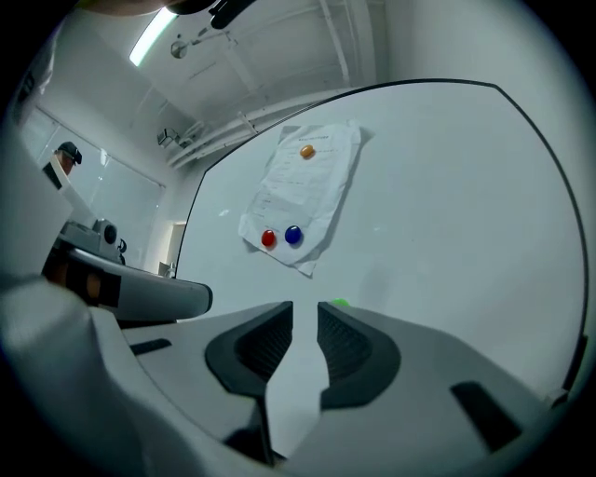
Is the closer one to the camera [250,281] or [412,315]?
[412,315]

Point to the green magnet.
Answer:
[340, 303]

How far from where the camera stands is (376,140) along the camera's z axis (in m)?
0.194

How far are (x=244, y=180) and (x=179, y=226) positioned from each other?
8.715 feet

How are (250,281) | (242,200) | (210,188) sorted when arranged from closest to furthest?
(250,281) < (242,200) < (210,188)

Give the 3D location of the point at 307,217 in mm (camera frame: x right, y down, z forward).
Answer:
(10, -30, 222)

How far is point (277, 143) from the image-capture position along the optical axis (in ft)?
1.043

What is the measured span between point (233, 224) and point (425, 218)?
0.374m

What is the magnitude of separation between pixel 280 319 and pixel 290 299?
0.373 ft

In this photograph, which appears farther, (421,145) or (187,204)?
(187,204)

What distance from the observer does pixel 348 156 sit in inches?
8.26

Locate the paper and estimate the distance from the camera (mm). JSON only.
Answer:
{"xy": [303, 191], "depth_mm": 243}

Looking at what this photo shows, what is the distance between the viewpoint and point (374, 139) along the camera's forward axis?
0.196 metres

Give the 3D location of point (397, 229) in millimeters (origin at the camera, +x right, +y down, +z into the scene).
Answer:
(116, -8, 152)

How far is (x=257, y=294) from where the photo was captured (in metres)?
0.234

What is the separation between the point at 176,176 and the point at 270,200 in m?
3.288

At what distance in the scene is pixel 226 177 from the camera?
444 millimetres

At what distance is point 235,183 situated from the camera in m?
0.390

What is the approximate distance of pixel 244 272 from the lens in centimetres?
26.6
